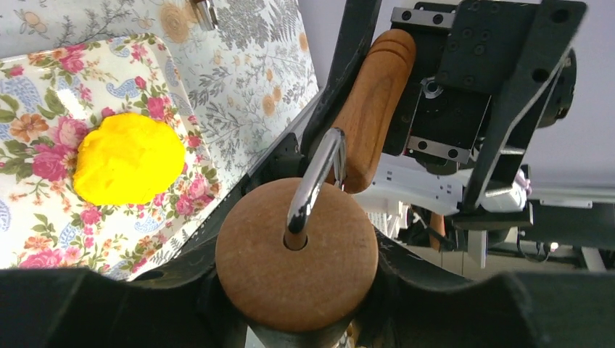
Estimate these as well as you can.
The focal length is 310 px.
(1) Would the dough need a longer hook than the wooden rolling pin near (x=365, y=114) to pull it in to the camera?
Solution: yes
(2) If I tell someone standing where the camera is to look left of the wooden rolling pin to find the dough, is that correct advice?
Solution: yes
(3) If I exchange the positions of the dough and the wooden rolling pin, which way does the dough travel in this photo, left or right?
Solution: right
